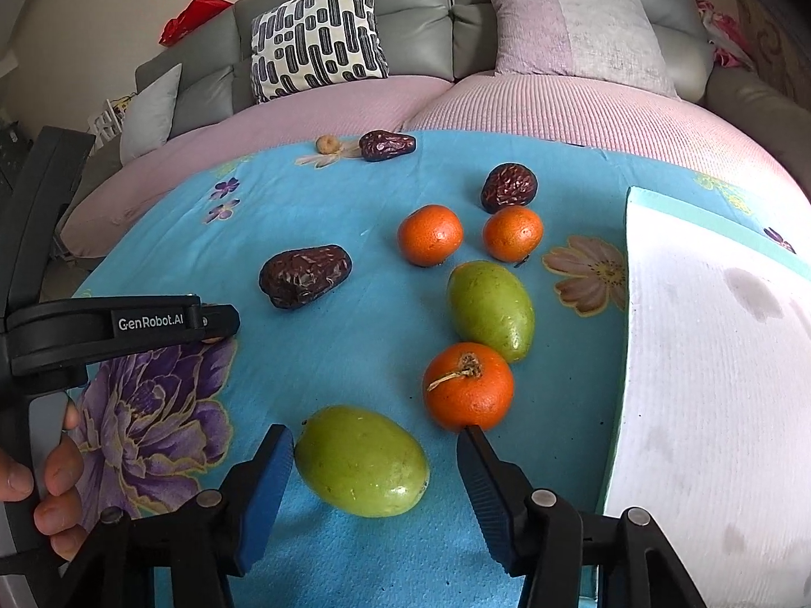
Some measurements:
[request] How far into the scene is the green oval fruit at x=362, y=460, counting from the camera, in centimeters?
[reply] 10.6 centimeters
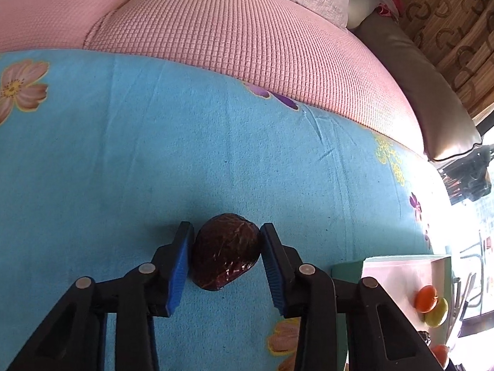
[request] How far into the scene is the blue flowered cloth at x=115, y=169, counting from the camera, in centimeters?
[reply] 11.9 centimeters
